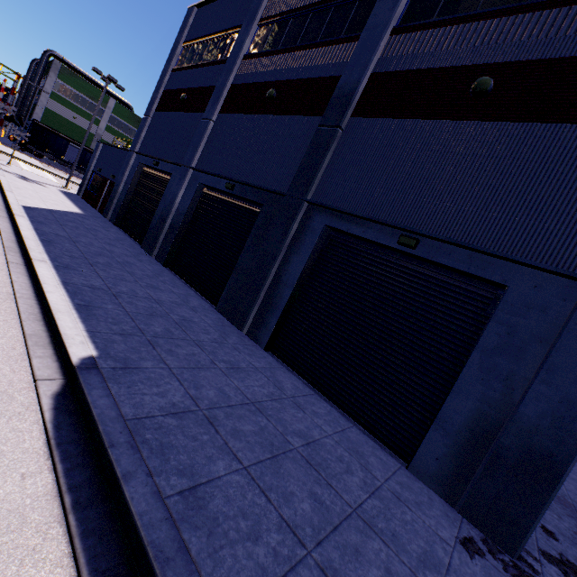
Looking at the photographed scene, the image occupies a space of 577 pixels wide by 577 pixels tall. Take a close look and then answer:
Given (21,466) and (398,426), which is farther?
(398,426)

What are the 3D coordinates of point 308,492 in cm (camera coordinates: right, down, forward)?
(29, 296, 418)

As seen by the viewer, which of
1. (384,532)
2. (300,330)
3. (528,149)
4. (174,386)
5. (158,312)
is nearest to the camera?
(384,532)

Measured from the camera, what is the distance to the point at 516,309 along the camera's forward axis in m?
5.78

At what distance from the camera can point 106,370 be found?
4.67 metres

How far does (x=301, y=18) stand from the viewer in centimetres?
1216

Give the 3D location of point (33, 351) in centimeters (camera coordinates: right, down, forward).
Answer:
(-408, 100, 462)

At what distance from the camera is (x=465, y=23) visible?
7.68 m

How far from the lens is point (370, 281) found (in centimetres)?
808

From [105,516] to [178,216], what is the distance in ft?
44.3

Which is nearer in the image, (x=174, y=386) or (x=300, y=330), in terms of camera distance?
(x=174, y=386)

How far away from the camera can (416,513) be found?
192 inches

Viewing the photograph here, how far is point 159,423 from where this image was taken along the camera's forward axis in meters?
4.11

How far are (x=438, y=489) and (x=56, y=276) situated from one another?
999cm

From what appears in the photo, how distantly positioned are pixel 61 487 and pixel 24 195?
17.5 metres

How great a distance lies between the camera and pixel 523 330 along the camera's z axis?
5.64 metres

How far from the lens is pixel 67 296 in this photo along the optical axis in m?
6.47

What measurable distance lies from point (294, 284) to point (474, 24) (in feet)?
27.5

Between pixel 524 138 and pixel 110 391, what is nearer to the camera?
pixel 110 391

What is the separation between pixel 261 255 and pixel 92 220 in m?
12.7

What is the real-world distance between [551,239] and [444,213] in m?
2.08

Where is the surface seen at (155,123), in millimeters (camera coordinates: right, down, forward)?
(-8628, -10734, 18719)

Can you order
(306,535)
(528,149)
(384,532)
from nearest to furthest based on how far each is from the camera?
(306,535)
(384,532)
(528,149)
